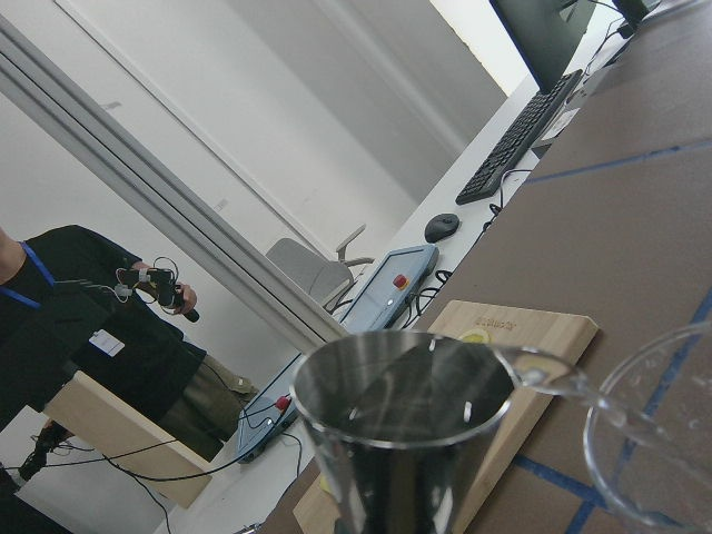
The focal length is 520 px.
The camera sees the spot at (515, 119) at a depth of 137cm.
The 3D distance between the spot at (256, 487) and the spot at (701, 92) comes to 97cm.
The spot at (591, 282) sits 52cm from the camera.
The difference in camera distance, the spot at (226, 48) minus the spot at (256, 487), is 153cm.
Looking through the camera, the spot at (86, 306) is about 114cm away.
